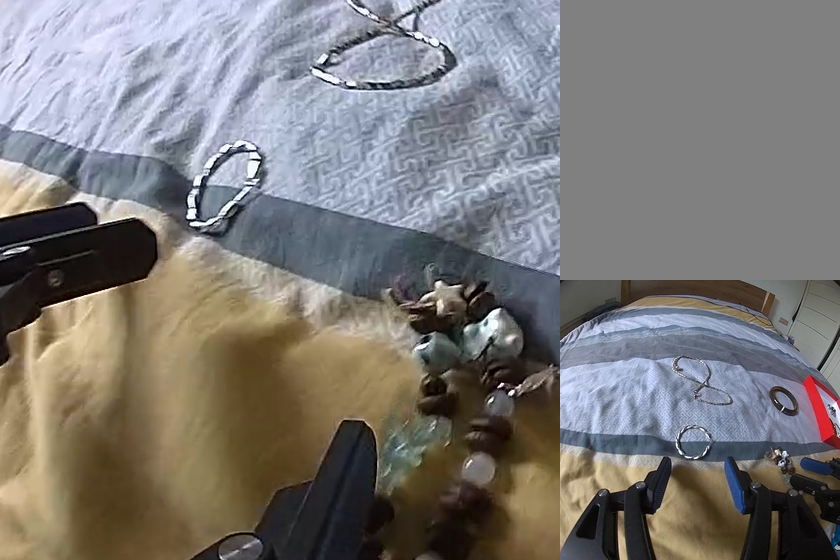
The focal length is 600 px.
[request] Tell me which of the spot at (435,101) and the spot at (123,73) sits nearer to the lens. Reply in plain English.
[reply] The spot at (435,101) is closer.
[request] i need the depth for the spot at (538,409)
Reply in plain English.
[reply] It's roughly 131 mm from the lens.
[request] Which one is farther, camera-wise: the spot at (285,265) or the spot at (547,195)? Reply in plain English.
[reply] It would be the spot at (285,265).
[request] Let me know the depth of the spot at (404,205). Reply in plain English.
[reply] 181 mm from the camera.
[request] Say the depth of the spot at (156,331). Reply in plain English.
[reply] About 206 mm.
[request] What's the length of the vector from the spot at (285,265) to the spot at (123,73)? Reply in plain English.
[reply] 231 mm or so.
